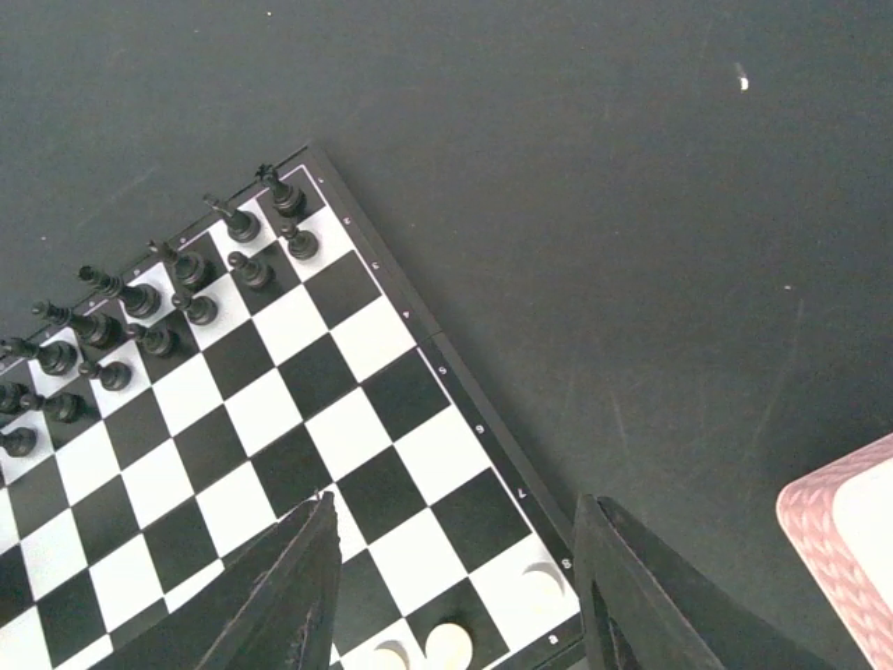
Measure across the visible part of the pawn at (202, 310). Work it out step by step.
True size ≈ 2.0 cm
Edge pixels: (177, 308), (217, 312)
Size in the image = √((217 − 177)² + (312 − 308)²) = 40 px
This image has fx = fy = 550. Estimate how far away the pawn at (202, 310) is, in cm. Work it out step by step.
Depth = focal length × true size ÷ size in the image = 550 × 2.0 ÷ 40 = 27.5 cm
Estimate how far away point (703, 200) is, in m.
0.26
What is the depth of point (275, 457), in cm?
25.4
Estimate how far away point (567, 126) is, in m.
0.29
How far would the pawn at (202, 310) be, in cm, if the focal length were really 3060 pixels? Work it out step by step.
Depth = focal length × true size ÷ size in the image = 3060 × 2.0 ÷ 40 = 153.0 cm
